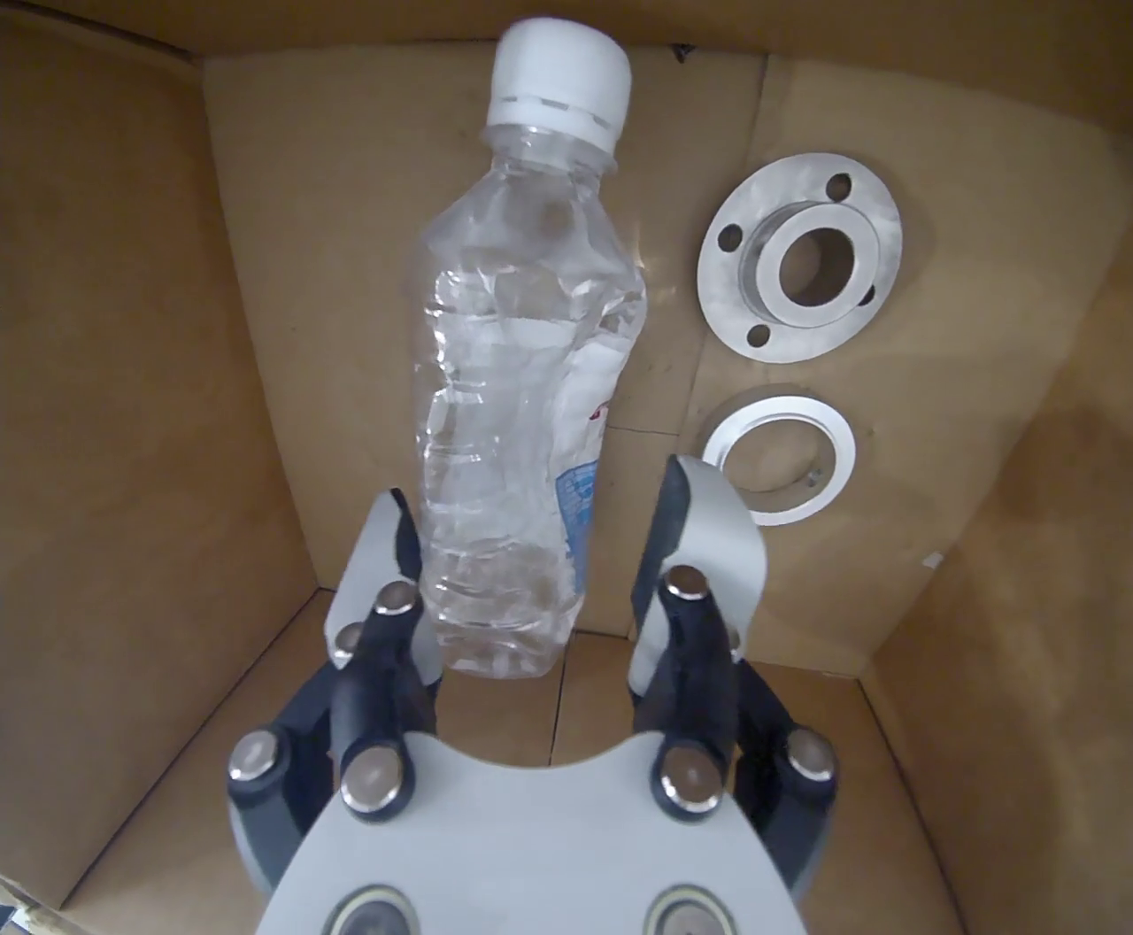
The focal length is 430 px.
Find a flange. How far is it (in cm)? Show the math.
Position in the image: (800, 254)
Edge pixels: (719, 338), (878, 179)
Span in pixels = √((878 − 719)² + (338 − 179)²) = 225 px
Real span ≈ 6.0 cm
Distance = focal length × real span / span in pixels = 430 × 6.0 / 225 = 11.5 cm
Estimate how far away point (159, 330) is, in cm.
13.2
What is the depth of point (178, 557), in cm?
15.0
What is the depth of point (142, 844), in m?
0.128
